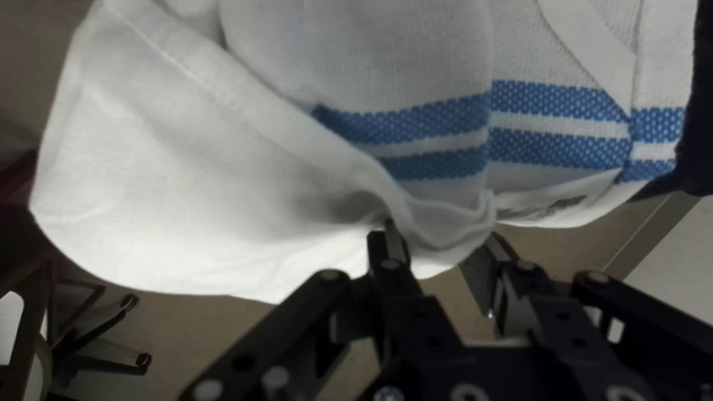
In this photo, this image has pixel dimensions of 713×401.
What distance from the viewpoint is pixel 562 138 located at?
0.121 m

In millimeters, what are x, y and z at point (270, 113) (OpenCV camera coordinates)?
(-26, -27, 124)

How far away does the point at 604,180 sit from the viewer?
0.124 meters

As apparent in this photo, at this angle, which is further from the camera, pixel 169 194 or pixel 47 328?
pixel 47 328

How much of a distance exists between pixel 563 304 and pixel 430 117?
6.1 centimetres

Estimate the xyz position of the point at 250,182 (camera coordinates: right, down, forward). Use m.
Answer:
(-0.036, -0.006, 0.140)

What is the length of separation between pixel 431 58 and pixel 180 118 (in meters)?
0.080

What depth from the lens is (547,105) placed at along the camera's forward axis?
120mm

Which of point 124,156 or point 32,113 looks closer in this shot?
point 124,156

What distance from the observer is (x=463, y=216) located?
0.428 ft

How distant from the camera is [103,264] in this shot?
0.165m

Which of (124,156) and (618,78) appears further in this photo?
(124,156)

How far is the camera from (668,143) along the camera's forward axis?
11.6cm

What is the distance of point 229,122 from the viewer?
0.421ft

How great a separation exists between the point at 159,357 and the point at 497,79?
2354 mm

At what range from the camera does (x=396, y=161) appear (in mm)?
127

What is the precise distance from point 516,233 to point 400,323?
157.2 centimetres

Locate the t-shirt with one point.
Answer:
[704, 111]
